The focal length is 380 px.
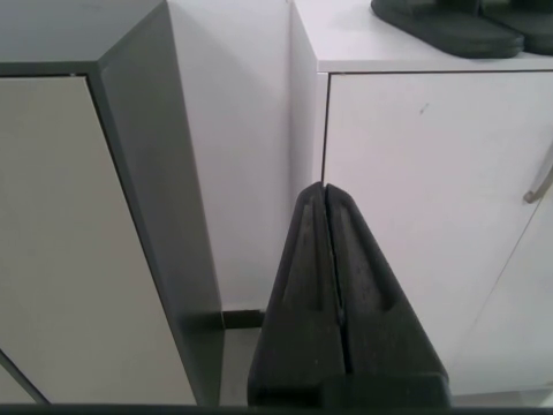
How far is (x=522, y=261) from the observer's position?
53.4 centimetres

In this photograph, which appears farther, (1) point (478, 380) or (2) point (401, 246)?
(1) point (478, 380)

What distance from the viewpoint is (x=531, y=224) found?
19.27 inches

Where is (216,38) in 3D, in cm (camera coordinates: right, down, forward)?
(-9.9, -27.8, 62.7)

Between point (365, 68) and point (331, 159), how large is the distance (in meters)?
0.10

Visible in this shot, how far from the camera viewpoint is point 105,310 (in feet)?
1.81

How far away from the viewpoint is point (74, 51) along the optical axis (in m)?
0.38

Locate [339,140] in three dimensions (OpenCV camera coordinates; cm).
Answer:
(6.8, -7.3, 40.7)

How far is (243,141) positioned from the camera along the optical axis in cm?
73.6

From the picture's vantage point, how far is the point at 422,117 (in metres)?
0.39

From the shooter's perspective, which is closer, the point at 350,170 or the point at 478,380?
the point at 350,170

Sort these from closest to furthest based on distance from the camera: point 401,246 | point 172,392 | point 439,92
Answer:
1. point 439,92
2. point 401,246
3. point 172,392

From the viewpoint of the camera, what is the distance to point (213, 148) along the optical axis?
2.436 ft

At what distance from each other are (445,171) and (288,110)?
1.140 ft

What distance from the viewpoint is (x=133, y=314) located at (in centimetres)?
56.0

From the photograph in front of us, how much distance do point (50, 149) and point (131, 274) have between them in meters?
0.19

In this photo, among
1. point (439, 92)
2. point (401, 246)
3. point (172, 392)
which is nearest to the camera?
point (439, 92)

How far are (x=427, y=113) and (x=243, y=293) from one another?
0.74m

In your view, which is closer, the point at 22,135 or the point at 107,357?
the point at 22,135

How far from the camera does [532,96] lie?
378mm

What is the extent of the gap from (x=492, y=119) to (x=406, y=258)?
218 mm

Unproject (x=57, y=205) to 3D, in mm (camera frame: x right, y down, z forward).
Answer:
(-252, -2, 442)

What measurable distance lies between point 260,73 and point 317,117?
313 mm
